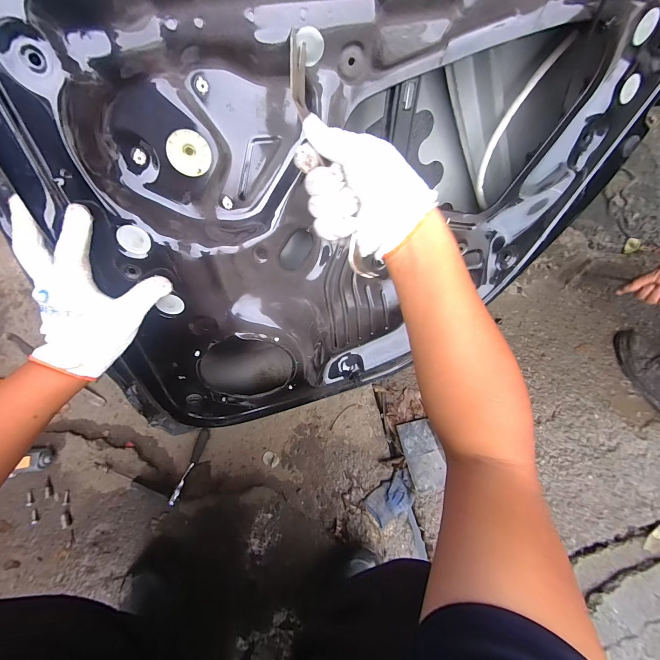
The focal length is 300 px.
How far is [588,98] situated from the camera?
396mm

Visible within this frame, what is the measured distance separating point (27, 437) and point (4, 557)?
0.51 m

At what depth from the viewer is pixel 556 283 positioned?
785 mm

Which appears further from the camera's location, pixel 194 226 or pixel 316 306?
pixel 316 306

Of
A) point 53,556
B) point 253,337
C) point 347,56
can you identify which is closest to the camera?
point 347,56

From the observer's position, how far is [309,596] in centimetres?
55.5

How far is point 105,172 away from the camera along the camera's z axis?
279mm

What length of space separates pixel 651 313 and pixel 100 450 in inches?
52.56

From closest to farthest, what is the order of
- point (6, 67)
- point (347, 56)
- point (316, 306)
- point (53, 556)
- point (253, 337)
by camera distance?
point (6, 67) < point (347, 56) < point (253, 337) < point (316, 306) < point (53, 556)

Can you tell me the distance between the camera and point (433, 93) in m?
0.44

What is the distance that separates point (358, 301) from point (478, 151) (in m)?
0.30

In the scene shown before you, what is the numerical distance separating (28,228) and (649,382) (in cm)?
109.5

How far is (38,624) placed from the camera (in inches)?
11.34

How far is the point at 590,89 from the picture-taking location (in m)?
0.39

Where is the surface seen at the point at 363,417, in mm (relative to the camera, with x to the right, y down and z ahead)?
(75, 199, 682)

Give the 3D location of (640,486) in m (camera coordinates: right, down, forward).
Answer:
(0.651, 0.328, 0.632)

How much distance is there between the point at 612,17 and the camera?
336mm

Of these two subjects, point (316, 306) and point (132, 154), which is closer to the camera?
point (132, 154)

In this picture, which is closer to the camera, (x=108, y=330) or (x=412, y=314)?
(x=412, y=314)

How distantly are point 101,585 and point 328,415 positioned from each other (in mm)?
517

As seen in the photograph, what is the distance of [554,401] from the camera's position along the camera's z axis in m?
0.70

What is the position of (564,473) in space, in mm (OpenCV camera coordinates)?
(506, 310, 651)

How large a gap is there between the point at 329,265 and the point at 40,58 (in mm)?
320
